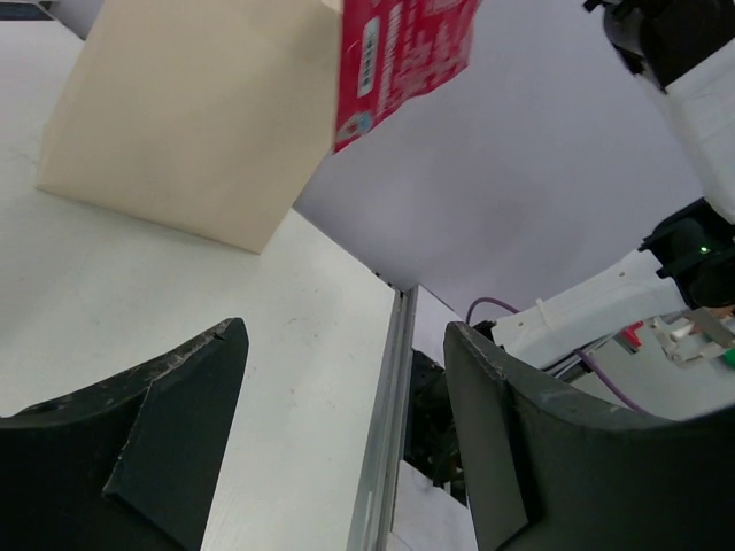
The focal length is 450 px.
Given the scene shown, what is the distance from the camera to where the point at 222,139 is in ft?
1.543

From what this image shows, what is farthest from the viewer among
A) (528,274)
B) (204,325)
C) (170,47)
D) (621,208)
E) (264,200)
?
(528,274)

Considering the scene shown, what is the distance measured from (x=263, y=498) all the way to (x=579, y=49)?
2.242 feet

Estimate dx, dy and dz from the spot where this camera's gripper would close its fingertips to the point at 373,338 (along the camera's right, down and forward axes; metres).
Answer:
(0.027, 0.068, 0.506)

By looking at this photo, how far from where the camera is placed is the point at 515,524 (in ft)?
0.264

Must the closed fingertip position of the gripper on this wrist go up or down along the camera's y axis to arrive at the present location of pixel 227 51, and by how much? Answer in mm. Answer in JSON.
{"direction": "up", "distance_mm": 228}

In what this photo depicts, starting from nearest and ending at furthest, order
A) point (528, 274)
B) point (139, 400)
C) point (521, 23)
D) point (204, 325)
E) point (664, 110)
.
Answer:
point (139, 400), point (664, 110), point (204, 325), point (521, 23), point (528, 274)

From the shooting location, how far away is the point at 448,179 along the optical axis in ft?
2.454

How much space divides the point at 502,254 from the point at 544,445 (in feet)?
2.550

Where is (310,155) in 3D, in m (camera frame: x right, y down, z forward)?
(-0.055, -0.142, 0.513)

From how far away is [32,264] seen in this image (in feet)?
1.269

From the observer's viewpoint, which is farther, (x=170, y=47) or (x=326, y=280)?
(x=326, y=280)

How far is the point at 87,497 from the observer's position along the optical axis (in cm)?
6.6

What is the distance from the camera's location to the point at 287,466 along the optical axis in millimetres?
425

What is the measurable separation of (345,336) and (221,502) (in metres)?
0.286

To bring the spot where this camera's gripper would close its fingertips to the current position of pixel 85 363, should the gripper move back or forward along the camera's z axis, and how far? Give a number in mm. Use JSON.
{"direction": "forward", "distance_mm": 213}

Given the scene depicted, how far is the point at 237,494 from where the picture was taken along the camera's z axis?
0.375 m

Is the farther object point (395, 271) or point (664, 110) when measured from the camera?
point (395, 271)

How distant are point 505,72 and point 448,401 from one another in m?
0.474

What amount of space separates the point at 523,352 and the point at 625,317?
0.112 metres

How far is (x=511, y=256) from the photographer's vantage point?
0.805m

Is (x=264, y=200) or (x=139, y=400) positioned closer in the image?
(x=139, y=400)

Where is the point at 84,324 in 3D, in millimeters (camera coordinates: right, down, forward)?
(-235, 38, 383)

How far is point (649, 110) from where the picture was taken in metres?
0.652

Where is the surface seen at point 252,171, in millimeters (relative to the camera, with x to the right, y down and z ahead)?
(-120, -122, 508)

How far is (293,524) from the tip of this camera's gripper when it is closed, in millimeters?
316

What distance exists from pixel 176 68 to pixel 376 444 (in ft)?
1.450
